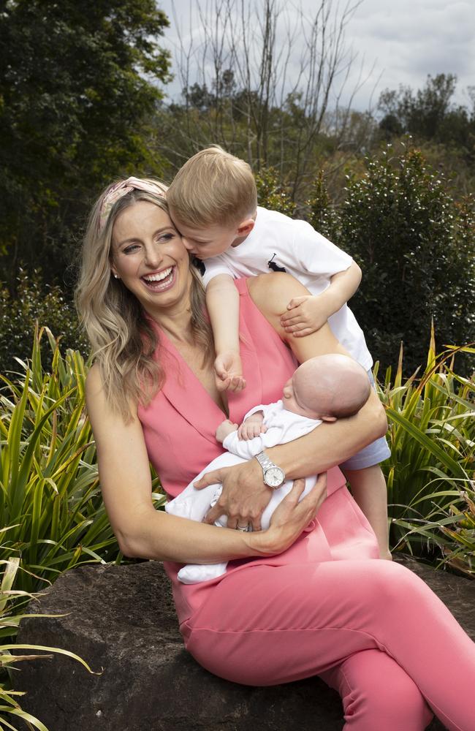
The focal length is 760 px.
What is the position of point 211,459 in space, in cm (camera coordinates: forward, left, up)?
(244, 8, -30)

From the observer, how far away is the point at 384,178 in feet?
21.2

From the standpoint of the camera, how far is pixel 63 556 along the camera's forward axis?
3.13m

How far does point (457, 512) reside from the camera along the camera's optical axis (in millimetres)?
3180

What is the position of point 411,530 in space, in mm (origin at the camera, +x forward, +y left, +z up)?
(3334, -767, -725)

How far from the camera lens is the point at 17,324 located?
24.2 feet

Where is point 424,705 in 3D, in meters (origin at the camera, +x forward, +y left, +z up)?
(1.86, -0.46, -0.83)

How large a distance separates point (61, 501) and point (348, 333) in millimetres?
1455

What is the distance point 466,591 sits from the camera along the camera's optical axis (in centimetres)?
276

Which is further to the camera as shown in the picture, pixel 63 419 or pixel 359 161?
pixel 359 161

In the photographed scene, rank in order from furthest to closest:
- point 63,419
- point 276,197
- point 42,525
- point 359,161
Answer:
point 359,161, point 276,197, point 63,419, point 42,525

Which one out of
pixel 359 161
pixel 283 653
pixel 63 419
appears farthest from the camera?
pixel 359 161

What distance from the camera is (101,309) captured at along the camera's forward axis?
263cm

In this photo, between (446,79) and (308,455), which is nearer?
(308,455)

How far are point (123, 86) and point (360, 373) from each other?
16.5m

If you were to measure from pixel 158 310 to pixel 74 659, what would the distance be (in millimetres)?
1167

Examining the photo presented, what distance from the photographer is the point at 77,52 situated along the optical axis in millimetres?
16297

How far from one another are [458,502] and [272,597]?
1633mm

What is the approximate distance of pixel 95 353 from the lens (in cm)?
256

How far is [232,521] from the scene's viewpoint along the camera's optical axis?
2195mm

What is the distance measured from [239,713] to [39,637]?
724 mm

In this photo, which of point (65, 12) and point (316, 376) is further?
point (65, 12)

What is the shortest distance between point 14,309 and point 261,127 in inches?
209
